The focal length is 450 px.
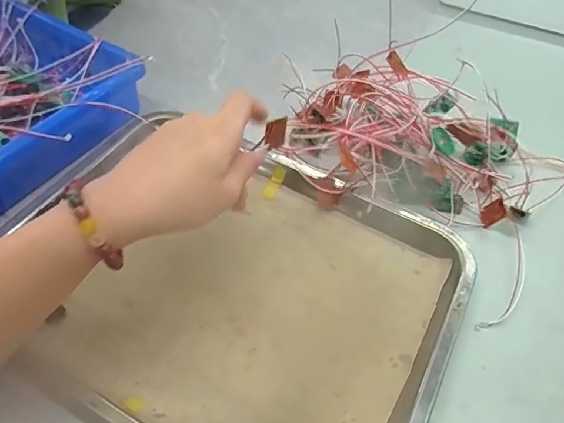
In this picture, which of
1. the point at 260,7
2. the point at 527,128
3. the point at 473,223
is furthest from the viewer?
the point at 260,7

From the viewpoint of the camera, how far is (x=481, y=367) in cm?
33.4

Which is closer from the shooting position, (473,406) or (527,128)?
(473,406)

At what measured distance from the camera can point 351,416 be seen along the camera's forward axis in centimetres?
31.0

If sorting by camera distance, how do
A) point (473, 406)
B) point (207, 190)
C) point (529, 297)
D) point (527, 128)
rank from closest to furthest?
point (207, 190), point (473, 406), point (529, 297), point (527, 128)

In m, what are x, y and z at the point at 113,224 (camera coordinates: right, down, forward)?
(-0.092, 0.007, 0.248)

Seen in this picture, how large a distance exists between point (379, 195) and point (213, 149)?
192 mm

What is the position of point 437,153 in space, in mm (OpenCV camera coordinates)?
(143, -53, 412)

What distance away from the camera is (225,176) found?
0.951 feet

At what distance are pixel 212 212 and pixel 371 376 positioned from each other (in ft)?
0.545

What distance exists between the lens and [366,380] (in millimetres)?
325

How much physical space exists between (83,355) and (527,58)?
0.619 meters

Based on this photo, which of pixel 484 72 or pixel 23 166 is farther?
pixel 484 72

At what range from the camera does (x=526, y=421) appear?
30.8cm

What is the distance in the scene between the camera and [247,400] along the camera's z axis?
31.5 centimetres

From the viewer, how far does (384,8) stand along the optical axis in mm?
681

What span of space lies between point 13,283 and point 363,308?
0.796 feet

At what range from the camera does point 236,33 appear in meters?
0.620

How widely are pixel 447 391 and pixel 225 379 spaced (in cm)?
15.8

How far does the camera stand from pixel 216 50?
1.921 ft

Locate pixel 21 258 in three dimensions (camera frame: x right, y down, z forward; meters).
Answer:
(-0.146, 0.026, 0.256)

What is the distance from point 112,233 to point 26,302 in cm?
7.2

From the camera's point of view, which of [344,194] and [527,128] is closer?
[344,194]
